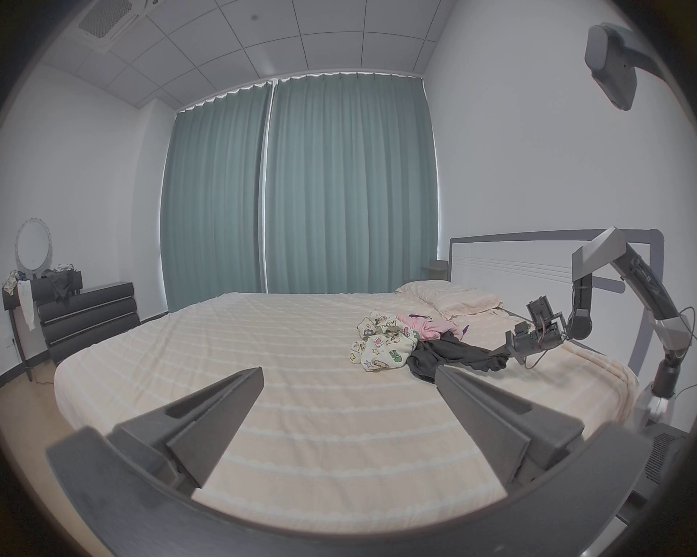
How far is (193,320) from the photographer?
853 millimetres

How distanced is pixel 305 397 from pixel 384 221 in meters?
1.70

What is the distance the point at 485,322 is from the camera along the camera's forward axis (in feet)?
2.66

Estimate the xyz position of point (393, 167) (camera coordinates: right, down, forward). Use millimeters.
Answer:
(464, -1125, 1714)

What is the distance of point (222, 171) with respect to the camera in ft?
5.59

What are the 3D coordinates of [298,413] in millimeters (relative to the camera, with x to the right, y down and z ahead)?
(-109, 303, 356)

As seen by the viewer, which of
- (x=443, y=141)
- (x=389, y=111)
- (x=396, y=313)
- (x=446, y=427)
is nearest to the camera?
(x=446, y=427)

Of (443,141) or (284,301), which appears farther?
(443,141)

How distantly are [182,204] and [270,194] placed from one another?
1.25 m

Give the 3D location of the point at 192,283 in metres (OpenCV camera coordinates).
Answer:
(-1.903, 0.060, 1.910)

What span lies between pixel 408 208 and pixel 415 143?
29.19 inches

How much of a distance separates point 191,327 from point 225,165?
187.6cm

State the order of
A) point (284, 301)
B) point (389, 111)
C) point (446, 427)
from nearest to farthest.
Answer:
point (446, 427), point (284, 301), point (389, 111)

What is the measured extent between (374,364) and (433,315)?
568mm

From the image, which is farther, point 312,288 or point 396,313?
point 312,288

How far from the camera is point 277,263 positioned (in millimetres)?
1858

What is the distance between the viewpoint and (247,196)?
1.75 metres

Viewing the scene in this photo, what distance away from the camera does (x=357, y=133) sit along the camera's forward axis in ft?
5.43

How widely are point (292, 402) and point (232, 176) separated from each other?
88.42 inches

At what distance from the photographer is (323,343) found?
695mm

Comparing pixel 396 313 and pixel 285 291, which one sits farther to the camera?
pixel 285 291

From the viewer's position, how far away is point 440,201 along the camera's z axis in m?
1.69

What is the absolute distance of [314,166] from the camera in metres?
1.71
